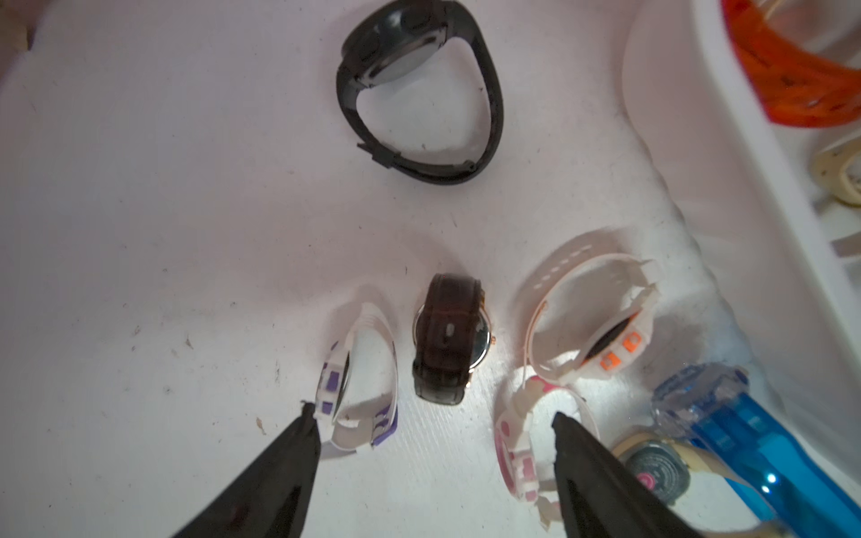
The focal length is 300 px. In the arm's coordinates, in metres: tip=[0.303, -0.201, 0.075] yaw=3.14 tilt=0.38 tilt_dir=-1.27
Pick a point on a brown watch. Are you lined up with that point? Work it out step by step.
Brown watch: pixel (447, 338)
Where the gripper would land: (446, 352)
Error right in the image ≈ 0.004 m
Error up in the image ≈ 0.027 m
Image right, in the arm's axes = (cos(yaw), sin(yaw)) = (cos(3.14), sin(3.14)) = (-1.000, 0.002)
Image up, in the arm's axes = (-sin(yaw), cos(yaw)) = (-0.002, -1.000)
Move = error right × image right + error up × image up = 0.004 × (-1.000, 0.002) + 0.027 × (-0.002, -1.000) = (-0.004, -0.027) m
New position = tip + move = (0.303, -0.201) + (-0.004, -0.027) = (0.299, -0.228) m
Length of the move = √((-0.004)² + (-0.027)²) = 0.027 m
Lined up (within 0.02 m)? 0.027 ≥ 0.02, so no
